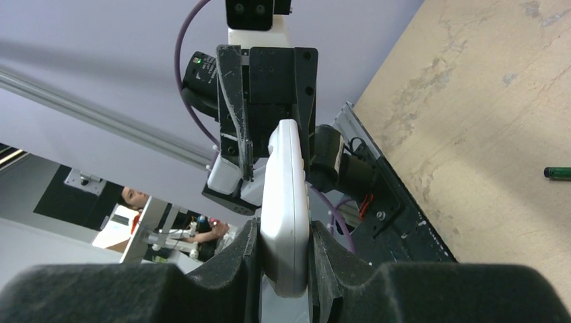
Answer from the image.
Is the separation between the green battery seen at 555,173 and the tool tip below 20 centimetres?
no
